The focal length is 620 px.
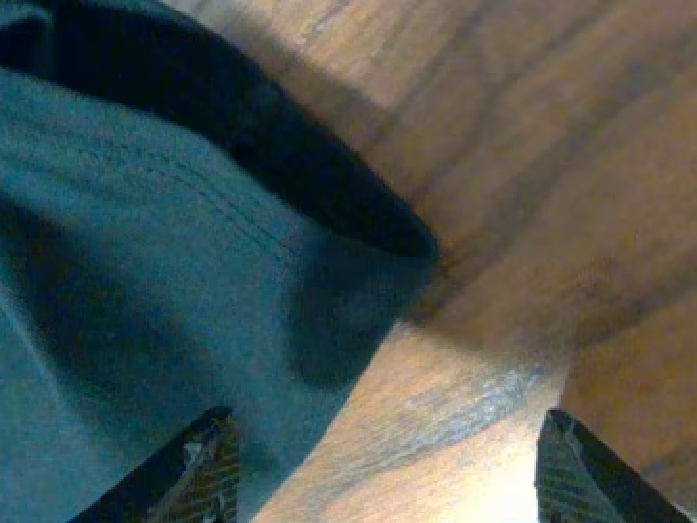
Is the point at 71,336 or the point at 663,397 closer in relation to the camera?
the point at 663,397

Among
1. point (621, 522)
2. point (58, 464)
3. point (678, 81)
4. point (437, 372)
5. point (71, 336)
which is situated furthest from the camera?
point (58, 464)

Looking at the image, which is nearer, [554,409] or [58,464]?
[554,409]

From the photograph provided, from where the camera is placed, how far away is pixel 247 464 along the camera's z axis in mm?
138

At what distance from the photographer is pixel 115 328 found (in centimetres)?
15.7

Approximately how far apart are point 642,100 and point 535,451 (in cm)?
5.9

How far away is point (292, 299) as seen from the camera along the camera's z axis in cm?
12.5

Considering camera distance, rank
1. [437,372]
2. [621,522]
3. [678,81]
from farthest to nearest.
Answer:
[437,372], [678,81], [621,522]

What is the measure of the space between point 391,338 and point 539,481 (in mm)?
36

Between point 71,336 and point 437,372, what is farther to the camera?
point 71,336

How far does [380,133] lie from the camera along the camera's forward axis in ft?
0.368

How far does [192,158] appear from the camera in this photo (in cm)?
12.8

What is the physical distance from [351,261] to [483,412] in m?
0.036

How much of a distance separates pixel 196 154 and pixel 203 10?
33mm

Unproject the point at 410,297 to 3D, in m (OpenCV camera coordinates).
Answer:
(0.011, 0.006, 0.113)

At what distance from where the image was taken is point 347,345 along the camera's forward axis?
0.121 meters

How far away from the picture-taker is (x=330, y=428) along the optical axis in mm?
128

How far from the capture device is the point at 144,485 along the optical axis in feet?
0.231

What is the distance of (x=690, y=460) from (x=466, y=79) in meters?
0.069

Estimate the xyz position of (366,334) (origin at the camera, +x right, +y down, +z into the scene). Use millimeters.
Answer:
(4, 14, 118)

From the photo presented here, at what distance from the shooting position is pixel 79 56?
0.138m

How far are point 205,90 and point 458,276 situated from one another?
0.212ft

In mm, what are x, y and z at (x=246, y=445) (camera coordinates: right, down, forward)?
(-22, 40, 139)
